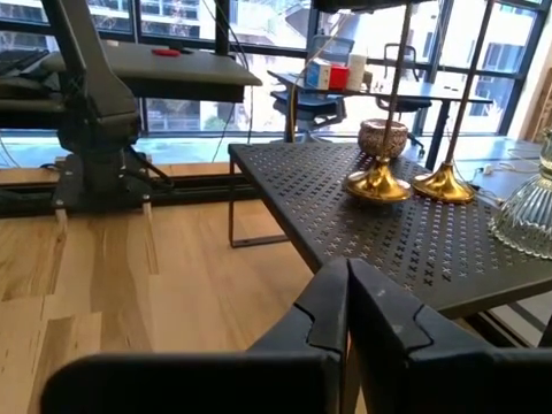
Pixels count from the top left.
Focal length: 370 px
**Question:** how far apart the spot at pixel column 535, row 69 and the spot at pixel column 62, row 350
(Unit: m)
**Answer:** 5.40 meters.

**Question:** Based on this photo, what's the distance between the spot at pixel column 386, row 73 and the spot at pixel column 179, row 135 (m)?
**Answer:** 2.07 meters.

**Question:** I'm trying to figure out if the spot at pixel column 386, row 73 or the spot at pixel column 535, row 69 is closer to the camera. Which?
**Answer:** The spot at pixel column 386, row 73.

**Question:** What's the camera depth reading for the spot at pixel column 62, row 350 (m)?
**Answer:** 0.34 meters.

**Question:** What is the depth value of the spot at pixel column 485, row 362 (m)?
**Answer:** 0.03 meters.

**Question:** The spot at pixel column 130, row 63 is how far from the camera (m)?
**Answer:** 0.92 meters.

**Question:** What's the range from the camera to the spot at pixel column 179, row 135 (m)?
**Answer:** 3.70 meters.

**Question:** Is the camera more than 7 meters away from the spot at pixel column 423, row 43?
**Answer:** No.

